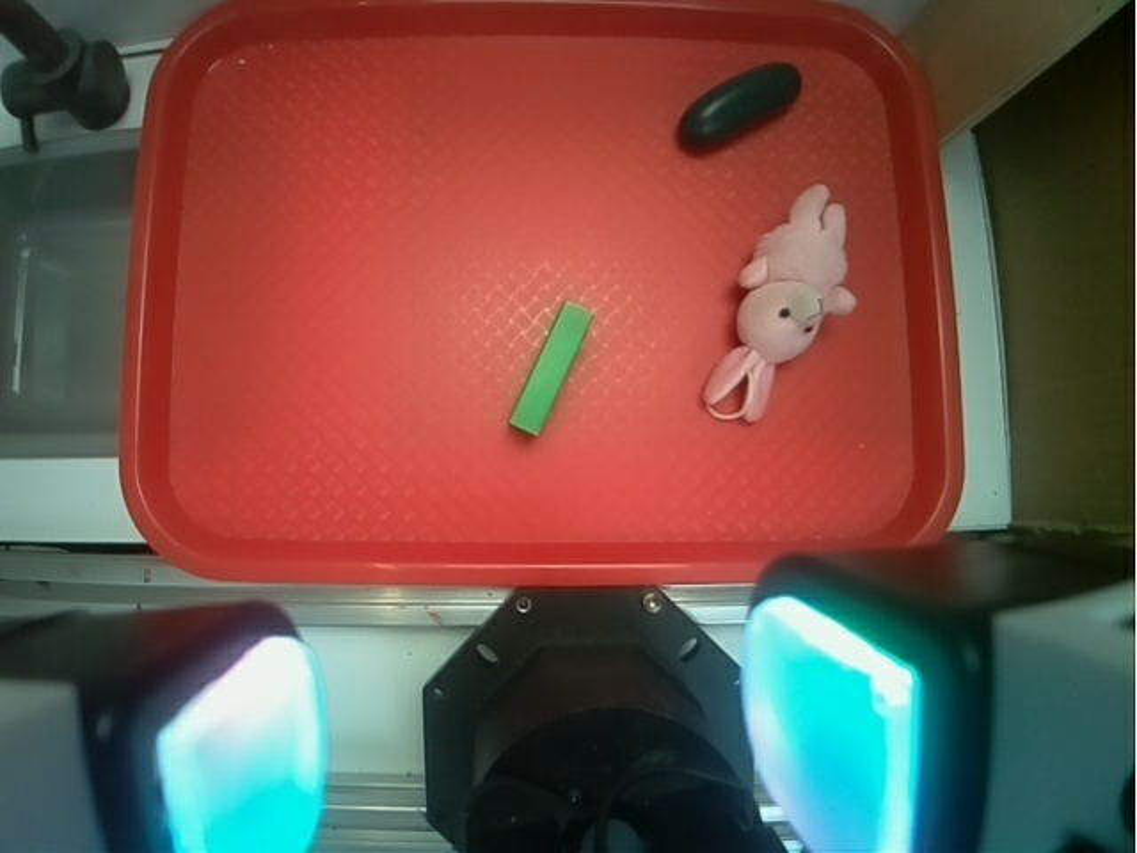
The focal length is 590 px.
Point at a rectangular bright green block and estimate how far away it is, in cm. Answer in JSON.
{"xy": [553, 366], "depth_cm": 28.1}
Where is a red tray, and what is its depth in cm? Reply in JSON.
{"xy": [356, 534], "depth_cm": 29.6}
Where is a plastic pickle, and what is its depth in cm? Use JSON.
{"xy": [738, 107], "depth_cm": 29.4}
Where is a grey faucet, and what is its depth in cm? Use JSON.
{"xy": [63, 73], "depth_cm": 27.3}
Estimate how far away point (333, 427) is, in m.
0.298
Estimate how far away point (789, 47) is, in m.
0.314
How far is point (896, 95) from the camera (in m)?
0.306
